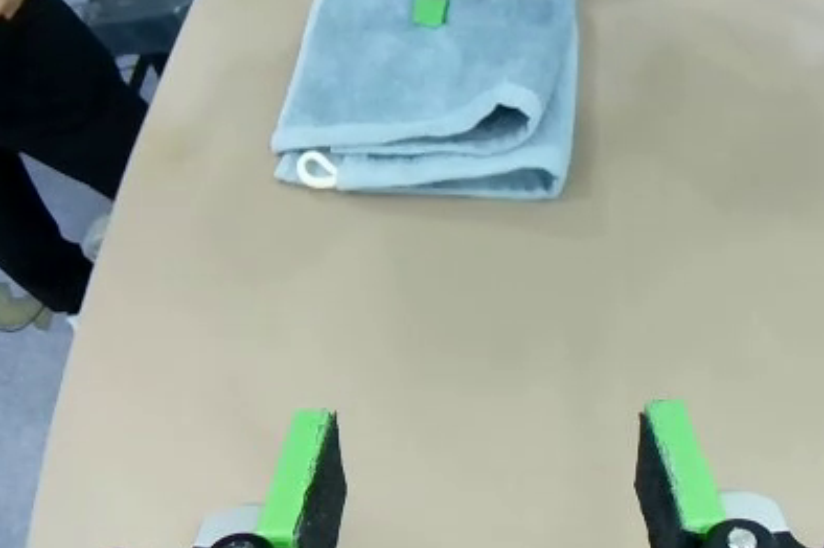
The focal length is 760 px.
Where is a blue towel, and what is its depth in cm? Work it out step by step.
Position in the image: (400, 107)
Edge pixels: (292, 81), (576, 95)
Apparent size = √((576 - 292)² + (95 - 81)²) = 284 px
Real size ≈ 19.8 cm
Depth = focal length × real size / apparent size = 760 × 19.8 / 284 = 53.0 cm
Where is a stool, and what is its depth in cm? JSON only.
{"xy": [136, 9], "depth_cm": 128.0}
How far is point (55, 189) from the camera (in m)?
1.614
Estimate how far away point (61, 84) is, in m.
0.881
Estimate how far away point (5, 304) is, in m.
1.439
